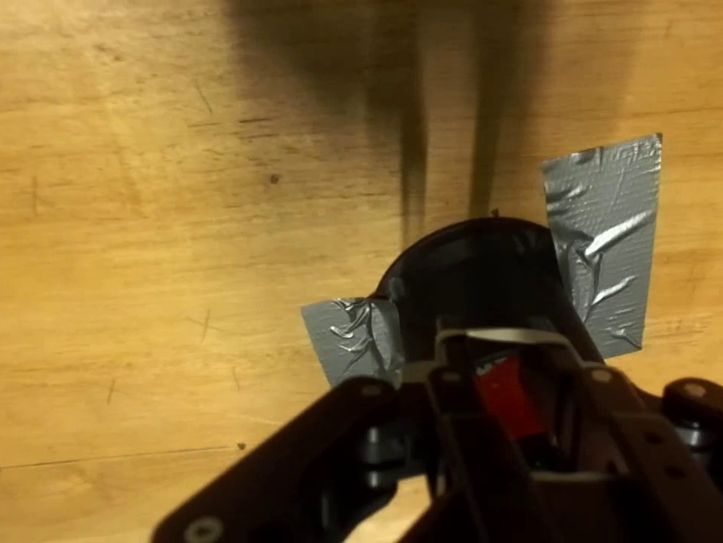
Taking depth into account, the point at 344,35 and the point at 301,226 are 0.079m apart.
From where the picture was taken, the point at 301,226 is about 0.235m away.
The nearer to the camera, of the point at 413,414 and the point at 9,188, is the point at 413,414.
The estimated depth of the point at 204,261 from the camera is 0.244m.
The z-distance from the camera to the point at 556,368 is 0.128m.
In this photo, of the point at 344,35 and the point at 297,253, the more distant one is the point at 297,253.
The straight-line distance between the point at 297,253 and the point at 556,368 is 0.140m.
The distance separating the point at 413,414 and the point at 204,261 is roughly 0.153m.
